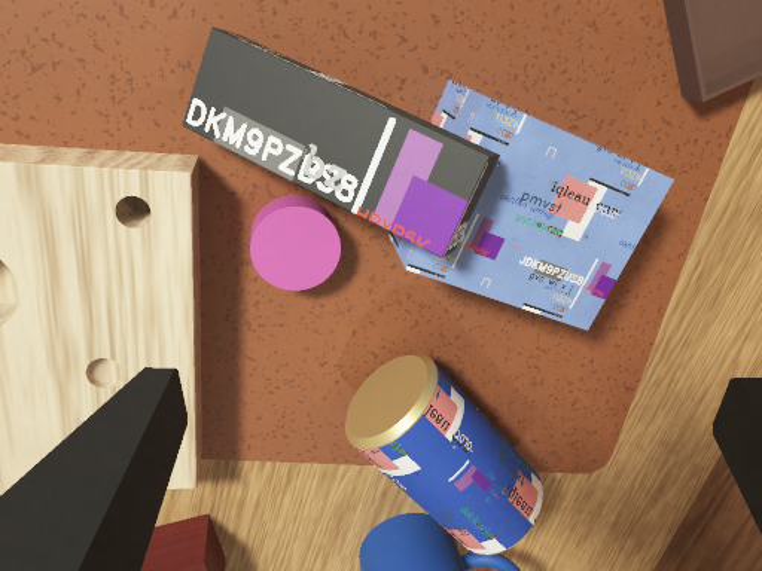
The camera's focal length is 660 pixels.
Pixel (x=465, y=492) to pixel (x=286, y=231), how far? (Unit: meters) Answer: 0.176
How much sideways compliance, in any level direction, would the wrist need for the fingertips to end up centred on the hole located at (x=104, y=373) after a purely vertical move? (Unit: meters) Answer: 0.170
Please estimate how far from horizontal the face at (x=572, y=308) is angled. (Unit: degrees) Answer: 0
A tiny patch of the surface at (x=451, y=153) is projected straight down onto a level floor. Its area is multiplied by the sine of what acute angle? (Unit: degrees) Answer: 60
